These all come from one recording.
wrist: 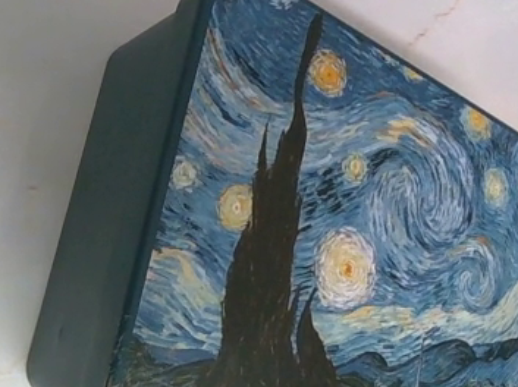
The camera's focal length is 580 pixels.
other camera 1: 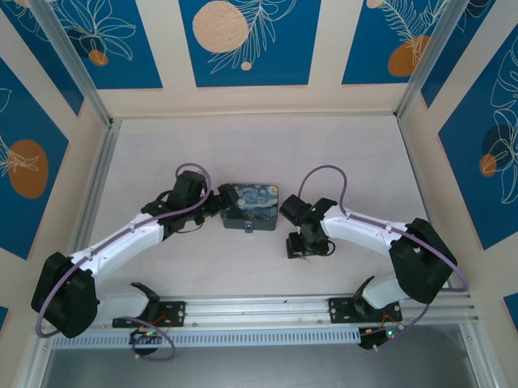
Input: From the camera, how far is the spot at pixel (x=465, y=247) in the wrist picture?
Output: Around 0.192m.
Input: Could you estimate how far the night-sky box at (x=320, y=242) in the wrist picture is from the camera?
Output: Around 0.157m.
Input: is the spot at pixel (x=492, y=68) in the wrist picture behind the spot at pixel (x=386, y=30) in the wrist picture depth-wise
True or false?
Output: True.
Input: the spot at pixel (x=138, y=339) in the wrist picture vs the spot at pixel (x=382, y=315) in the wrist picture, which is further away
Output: The spot at pixel (x=382, y=315) in the wrist picture.
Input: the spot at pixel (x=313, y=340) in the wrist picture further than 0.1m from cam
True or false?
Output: True.
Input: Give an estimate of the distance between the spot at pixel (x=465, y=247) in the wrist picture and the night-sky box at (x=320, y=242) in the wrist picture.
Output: Around 0.064m.
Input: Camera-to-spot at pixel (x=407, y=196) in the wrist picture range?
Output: Around 0.177m.
